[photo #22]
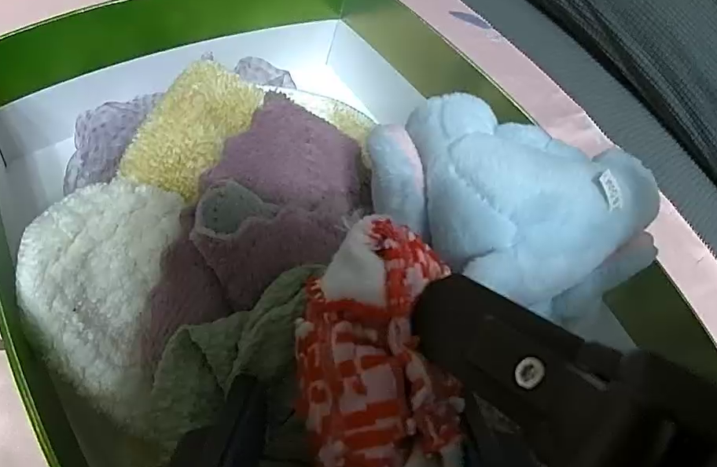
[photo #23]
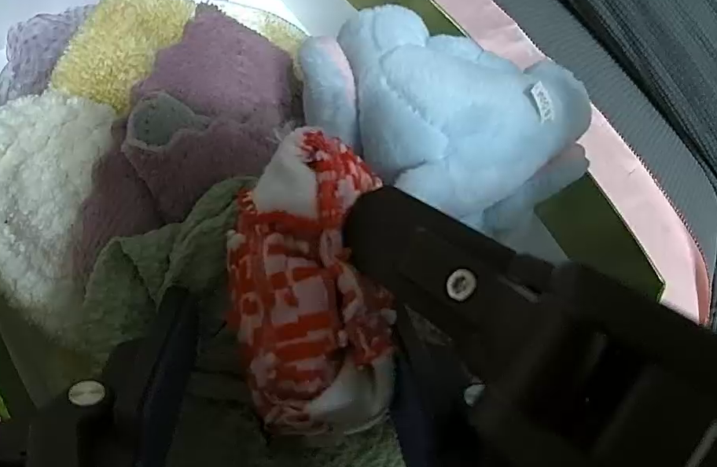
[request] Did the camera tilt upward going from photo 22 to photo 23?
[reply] no
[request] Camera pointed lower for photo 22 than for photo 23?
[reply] no
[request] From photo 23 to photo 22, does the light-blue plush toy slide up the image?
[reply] no
